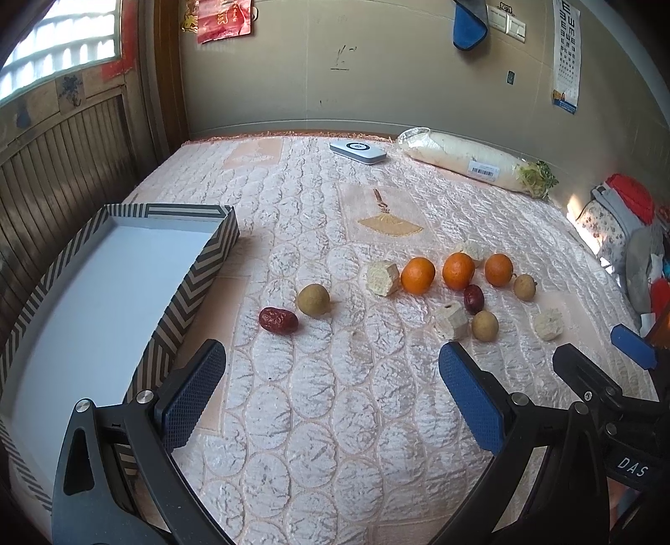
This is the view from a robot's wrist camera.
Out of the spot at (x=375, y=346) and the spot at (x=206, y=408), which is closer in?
The spot at (x=206, y=408).
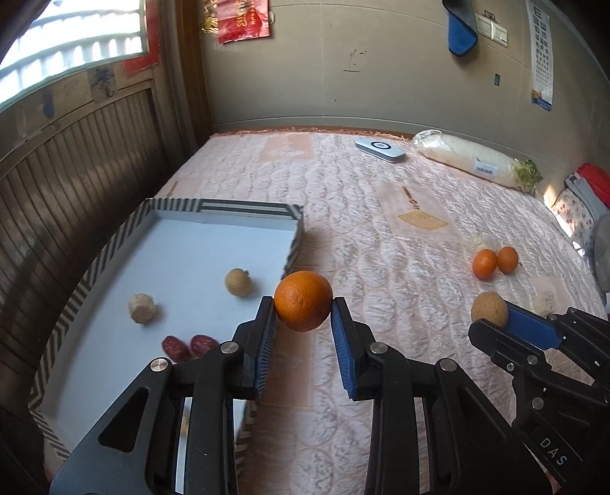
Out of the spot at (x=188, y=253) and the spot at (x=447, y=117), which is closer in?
The spot at (x=188, y=253).
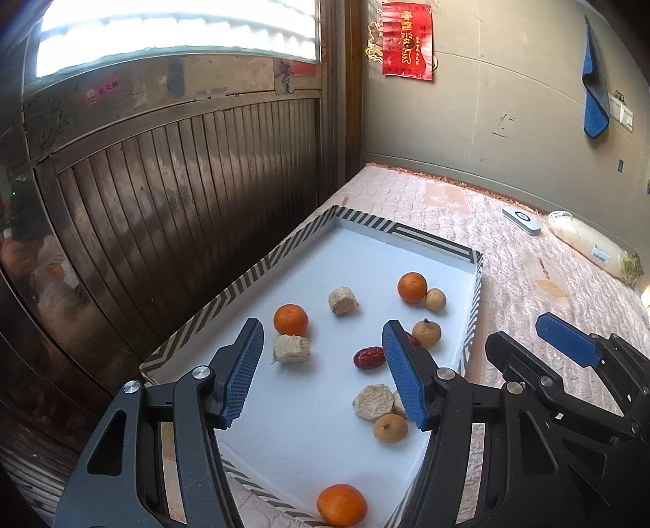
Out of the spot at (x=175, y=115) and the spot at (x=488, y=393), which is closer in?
The spot at (x=488, y=393).
